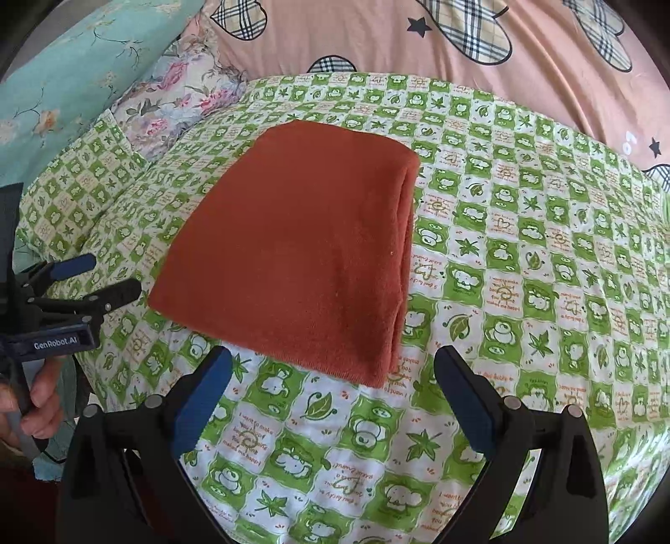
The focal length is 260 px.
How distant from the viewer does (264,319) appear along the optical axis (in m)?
0.19

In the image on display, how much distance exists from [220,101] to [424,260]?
2.081 ft

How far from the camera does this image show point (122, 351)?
0.688ft

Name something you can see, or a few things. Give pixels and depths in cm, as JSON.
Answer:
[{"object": "bedspread", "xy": [524, 251], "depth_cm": 21.8}, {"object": "folded cloth", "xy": [293, 251], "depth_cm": 20.3}]

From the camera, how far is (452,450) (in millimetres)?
136

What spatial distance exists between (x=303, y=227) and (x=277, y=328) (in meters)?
0.09

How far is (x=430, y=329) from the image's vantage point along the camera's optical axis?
198mm

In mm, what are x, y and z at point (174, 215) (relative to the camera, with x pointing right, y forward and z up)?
(-231, 320, 89)

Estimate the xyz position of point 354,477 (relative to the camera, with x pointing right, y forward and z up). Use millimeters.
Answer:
(16, 141, -142)

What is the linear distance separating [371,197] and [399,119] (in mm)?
237

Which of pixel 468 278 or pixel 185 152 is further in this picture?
pixel 185 152

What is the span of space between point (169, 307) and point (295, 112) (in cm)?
39.5

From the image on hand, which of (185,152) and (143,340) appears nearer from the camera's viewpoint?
(143,340)

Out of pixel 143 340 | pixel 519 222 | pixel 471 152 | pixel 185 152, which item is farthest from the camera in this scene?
pixel 185 152

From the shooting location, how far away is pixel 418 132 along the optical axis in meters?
0.33

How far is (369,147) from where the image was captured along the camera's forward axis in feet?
0.89

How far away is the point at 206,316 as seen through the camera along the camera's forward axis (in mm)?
197

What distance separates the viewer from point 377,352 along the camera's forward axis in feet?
0.54
